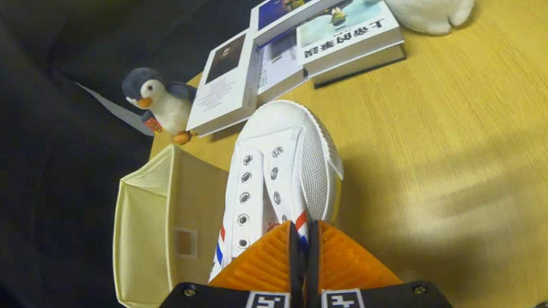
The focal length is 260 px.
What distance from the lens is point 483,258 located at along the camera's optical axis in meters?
0.178

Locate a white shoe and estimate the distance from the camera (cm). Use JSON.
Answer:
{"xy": [281, 169], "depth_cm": 16.5}

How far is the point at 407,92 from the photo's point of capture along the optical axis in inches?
11.81

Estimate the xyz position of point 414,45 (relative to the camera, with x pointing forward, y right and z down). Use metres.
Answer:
(0.310, 0.207, -0.182)

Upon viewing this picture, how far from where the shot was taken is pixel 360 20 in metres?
0.316

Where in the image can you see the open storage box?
(160, 223)

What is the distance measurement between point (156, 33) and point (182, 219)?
0.744 m

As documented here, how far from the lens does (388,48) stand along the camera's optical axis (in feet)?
0.981

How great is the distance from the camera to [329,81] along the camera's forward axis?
0.394m

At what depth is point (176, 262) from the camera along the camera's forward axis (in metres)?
0.232

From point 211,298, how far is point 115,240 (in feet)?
1.264

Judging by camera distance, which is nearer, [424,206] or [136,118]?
[424,206]

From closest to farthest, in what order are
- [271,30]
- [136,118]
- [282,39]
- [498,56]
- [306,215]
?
[306,215], [498,56], [271,30], [282,39], [136,118]

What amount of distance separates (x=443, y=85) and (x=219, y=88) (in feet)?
1.310

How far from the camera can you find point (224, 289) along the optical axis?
0.081m

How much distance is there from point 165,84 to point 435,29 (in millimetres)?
542

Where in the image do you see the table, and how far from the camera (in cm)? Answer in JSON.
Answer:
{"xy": [502, 144], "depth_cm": 19.9}

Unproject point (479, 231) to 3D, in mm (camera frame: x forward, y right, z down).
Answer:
(193, 203, 102)

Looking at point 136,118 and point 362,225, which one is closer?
point 362,225

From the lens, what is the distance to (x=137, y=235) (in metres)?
0.387
